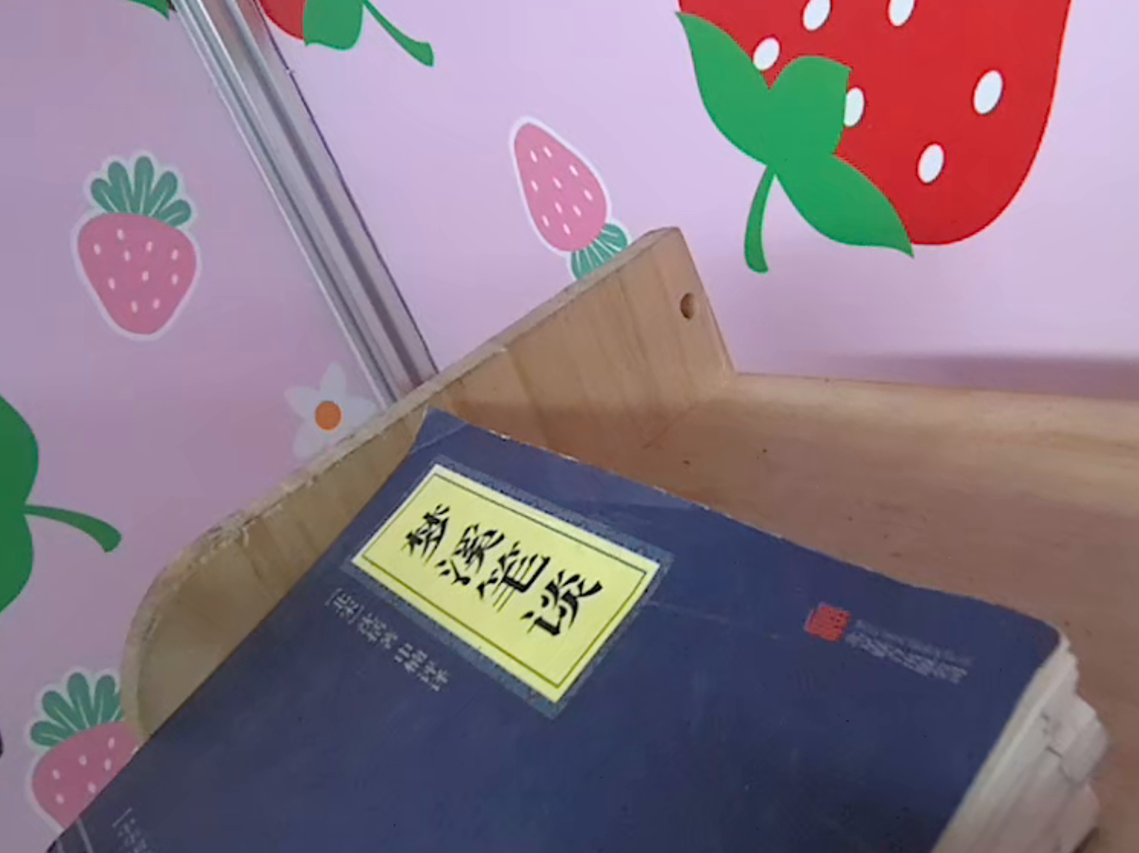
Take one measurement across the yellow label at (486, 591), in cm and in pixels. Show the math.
True size ≈ 3.0 cm
Opposite edges: (456, 635), (543, 510)
Apparent size = √((543 − 456)² + (635 − 510)²) = 152 px
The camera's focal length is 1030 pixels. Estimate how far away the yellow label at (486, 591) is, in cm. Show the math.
Depth = focal length × true size ÷ apparent size = 1030 × 3.0 ÷ 152 = 20.3 cm
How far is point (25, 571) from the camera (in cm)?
57.4
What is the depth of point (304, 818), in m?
0.187
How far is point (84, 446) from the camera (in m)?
0.593
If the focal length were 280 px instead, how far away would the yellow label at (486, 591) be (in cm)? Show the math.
Depth = focal length × true size ÷ apparent size = 280 × 3.0 ÷ 152 = 5.5 cm
